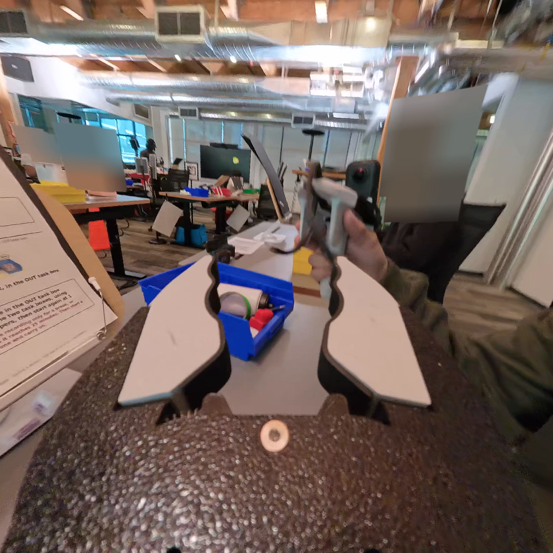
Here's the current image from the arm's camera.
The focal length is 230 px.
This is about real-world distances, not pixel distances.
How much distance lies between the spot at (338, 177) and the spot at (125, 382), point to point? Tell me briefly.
Best guess: 2983 millimetres.
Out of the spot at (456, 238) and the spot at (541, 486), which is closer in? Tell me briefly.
That's the spot at (541, 486).
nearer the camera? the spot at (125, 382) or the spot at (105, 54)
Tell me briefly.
Should be the spot at (125, 382).
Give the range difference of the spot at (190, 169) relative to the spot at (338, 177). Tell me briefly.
1514 millimetres farther.
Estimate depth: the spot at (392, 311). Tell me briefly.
Its depth is about 87 millimetres.
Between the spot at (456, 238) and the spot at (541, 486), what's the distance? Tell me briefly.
Roughly 984 millimetres in a straight line.
